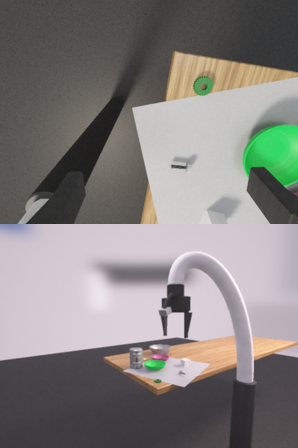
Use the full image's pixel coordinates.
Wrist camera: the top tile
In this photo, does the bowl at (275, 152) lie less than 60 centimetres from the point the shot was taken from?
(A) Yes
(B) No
A
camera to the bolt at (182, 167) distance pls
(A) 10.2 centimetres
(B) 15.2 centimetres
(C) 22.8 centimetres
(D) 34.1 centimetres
D
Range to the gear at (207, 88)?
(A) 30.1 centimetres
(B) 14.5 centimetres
A
